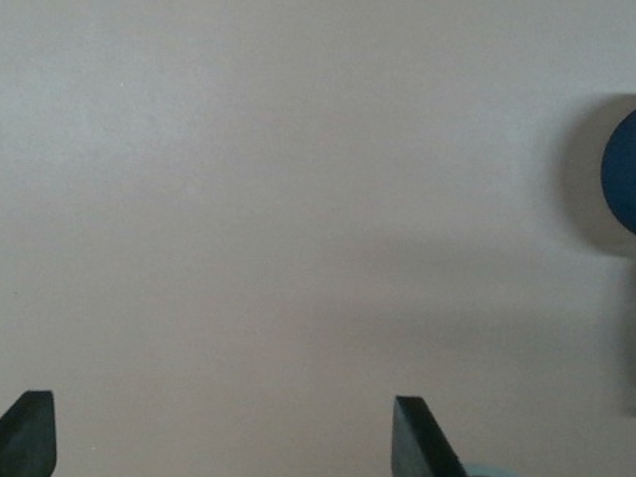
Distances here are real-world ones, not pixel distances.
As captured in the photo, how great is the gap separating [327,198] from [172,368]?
0.26 metres

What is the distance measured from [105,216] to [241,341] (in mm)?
204

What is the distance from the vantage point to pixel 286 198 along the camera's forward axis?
2.041 feet

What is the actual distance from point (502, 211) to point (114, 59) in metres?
0.45

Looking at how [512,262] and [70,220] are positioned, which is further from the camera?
[512,262]

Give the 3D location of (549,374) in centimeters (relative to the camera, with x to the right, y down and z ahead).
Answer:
(25.6, 15.1, 67.1)

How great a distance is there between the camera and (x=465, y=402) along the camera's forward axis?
0.67m

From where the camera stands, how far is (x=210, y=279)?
626 millimetres

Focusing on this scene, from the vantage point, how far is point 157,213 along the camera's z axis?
61.2cm

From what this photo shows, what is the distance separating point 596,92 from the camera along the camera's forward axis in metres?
0.64

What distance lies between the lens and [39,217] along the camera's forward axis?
1.973ft

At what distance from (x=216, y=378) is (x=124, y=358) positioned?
0.10 m

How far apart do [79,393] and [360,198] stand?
1.253ft

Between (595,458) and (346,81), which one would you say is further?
(595,458)

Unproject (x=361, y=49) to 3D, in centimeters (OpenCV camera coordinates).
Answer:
(4.6, -20.3, 61.1)

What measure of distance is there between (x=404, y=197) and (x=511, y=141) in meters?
0.13

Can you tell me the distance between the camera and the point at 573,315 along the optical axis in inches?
26.18

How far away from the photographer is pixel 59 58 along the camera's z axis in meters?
0.58

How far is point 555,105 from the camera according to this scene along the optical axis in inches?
25.02

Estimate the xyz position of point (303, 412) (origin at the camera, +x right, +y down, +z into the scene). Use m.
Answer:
(-0.017, 0.195, 0.652)

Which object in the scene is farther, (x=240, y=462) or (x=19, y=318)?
(x=240, y=462)
